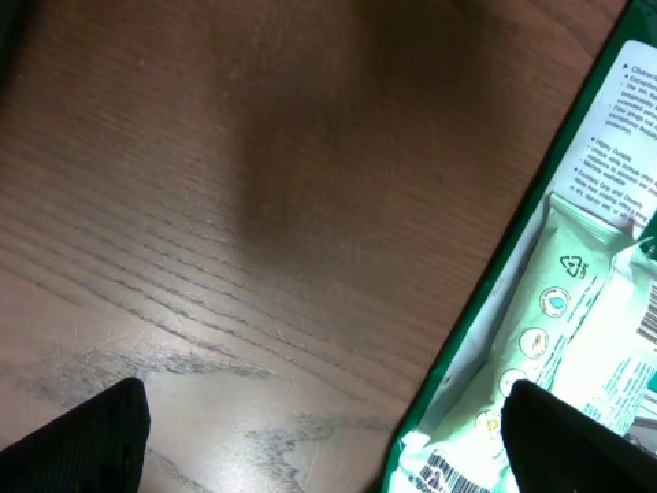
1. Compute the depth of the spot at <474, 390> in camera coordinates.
~19.3 centimeters.
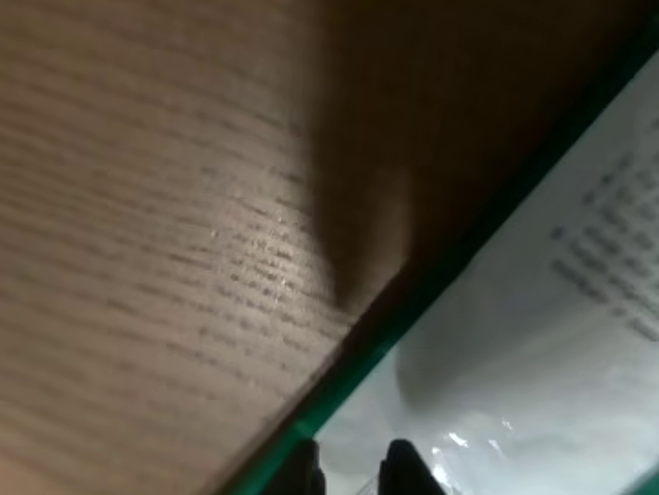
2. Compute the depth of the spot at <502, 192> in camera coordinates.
~10.1 centimeters.
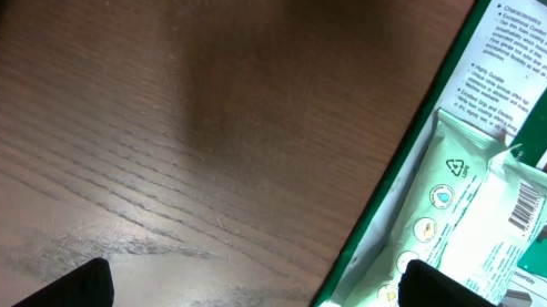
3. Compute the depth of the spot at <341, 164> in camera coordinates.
~20.9 centimeters.
